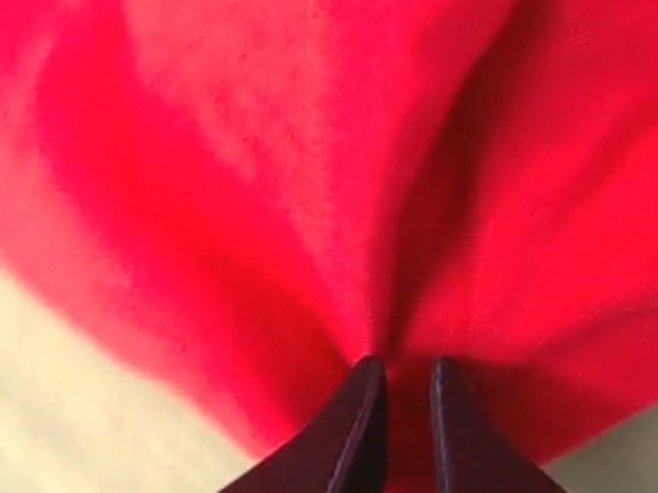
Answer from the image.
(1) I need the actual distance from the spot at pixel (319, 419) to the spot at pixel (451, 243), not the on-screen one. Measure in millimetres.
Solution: Approx. 36 mm
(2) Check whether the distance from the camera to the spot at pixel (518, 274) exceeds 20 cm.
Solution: No
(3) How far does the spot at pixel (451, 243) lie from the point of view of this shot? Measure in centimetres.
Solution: Approx. 13.4 cm
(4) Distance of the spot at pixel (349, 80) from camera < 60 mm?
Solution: No
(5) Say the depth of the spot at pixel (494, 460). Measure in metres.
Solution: Approx. 0.096 m
